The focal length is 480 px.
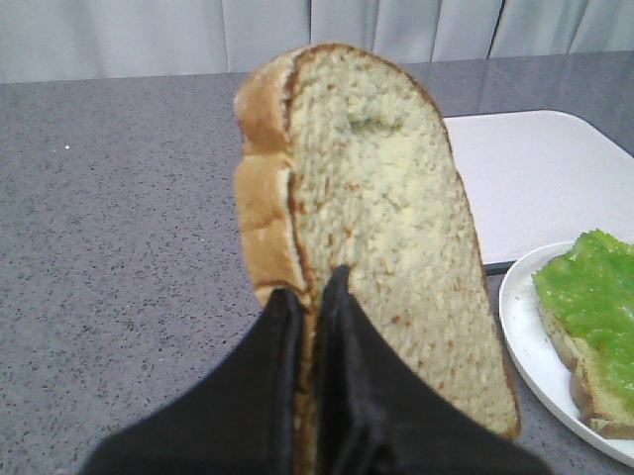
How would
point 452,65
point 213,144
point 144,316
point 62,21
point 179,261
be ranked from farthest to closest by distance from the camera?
point 452,65
point 62,21
point 213,144
point 179,261
point 144,316

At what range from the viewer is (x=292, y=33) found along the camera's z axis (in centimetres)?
66.2

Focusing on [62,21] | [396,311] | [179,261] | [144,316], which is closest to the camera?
[396,311]

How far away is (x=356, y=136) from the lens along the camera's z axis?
0.493ft

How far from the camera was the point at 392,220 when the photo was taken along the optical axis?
15.3cm

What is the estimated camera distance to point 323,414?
4.04 inches

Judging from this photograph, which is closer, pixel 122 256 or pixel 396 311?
pixel 396 311

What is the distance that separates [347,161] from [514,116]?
0.51 m

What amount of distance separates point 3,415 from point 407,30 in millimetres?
649

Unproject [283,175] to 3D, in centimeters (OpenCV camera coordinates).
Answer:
(-0.9, -1.0, 12.3)

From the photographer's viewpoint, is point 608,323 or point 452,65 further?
point 452,65

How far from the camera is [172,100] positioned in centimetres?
60.9

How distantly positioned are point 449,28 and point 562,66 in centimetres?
18.4

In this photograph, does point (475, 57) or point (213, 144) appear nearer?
point (213, 144)

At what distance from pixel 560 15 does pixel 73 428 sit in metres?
0.80

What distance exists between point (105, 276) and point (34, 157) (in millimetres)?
208

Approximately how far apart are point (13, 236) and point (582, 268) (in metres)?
0.44

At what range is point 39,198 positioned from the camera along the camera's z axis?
44.2 cm

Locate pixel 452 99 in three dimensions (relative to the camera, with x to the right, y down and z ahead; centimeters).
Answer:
(17.5, -15.2, 63.6)

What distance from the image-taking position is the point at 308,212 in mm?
127

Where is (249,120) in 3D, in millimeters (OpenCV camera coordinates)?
(-19, -26, 133)

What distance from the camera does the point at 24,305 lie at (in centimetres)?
34.3

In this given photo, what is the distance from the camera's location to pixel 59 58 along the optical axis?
62.7cm
